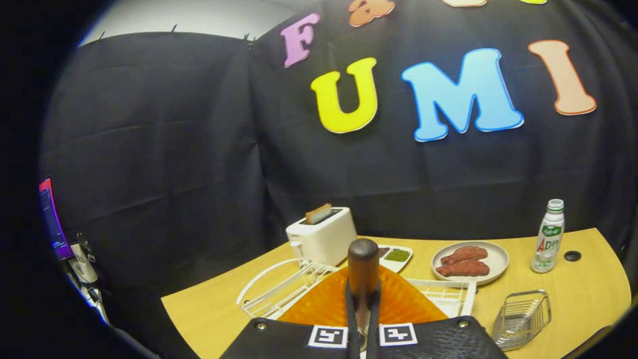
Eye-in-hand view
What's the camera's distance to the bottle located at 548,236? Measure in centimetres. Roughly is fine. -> 24 centimetres
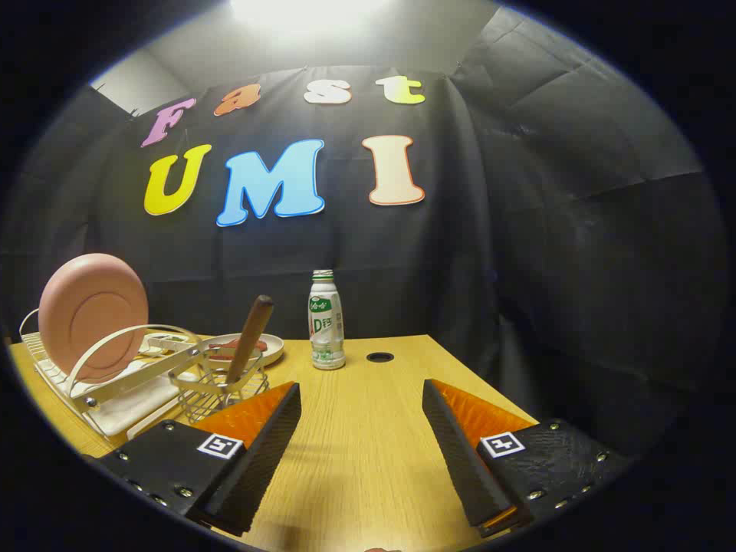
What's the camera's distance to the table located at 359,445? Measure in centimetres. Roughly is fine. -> 17 centimetres
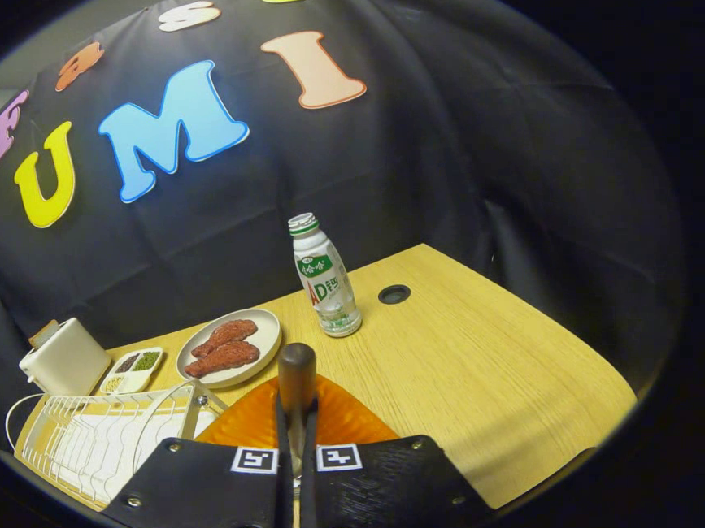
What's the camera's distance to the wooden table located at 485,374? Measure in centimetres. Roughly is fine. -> 23 centimetres
